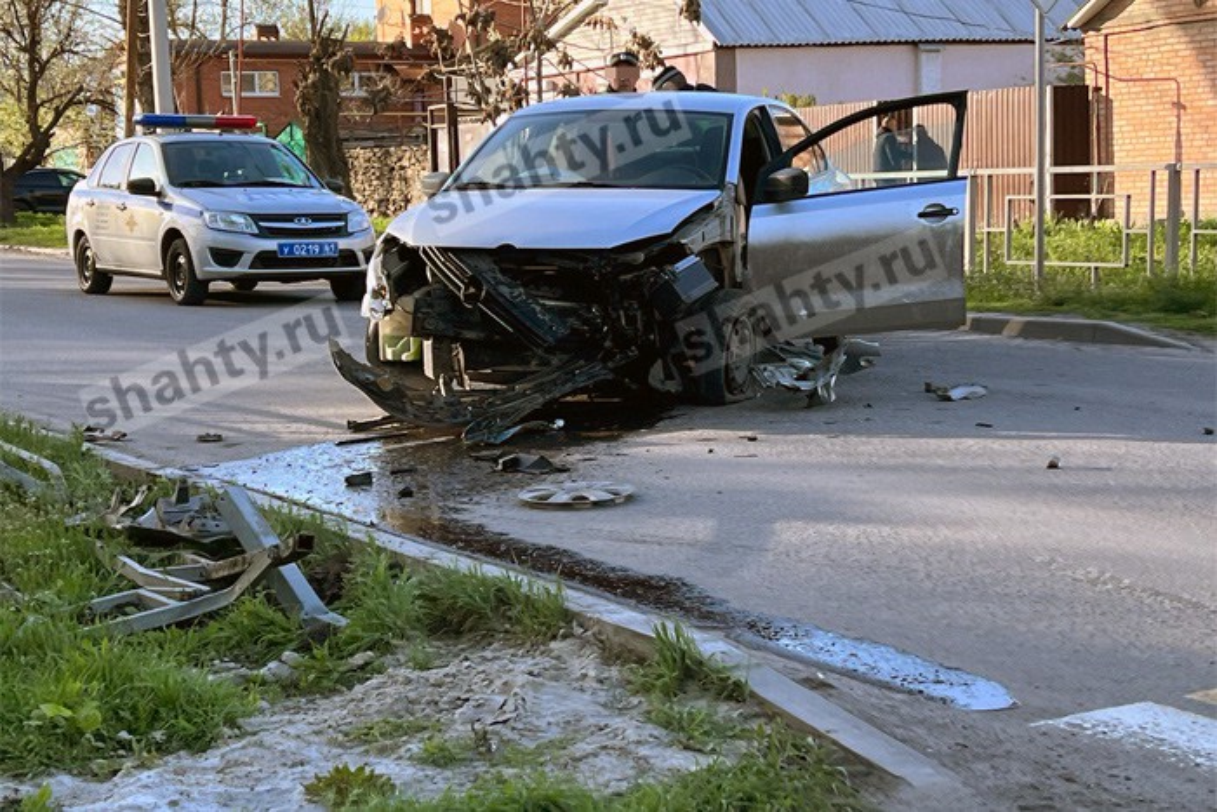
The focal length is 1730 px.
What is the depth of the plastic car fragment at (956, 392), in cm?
1021.9
